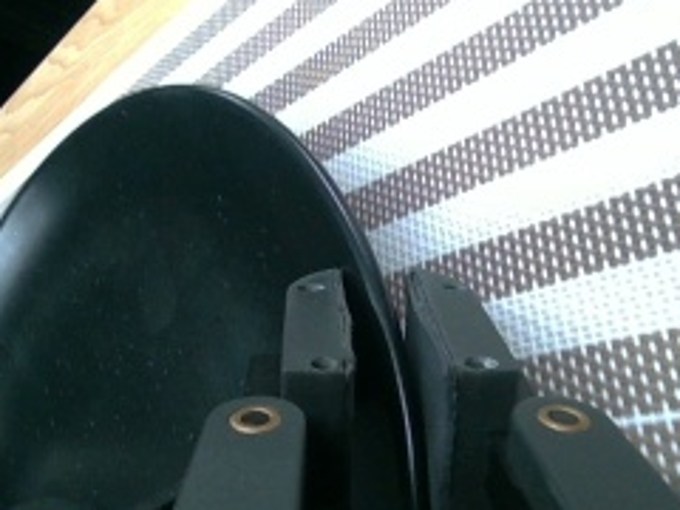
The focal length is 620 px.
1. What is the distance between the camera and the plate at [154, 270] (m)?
Estimated at 0.170 m.
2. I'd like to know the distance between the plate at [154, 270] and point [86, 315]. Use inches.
Roughly 1.4 in in a straight line.
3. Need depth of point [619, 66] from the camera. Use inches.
Roughly 4.2 in from the viewpoint.
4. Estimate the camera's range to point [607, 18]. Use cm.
10.9 cm, roughly.
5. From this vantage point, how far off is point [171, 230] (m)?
It's roughly 0.168 m from the lens.
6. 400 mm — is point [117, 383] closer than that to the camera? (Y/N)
Y.
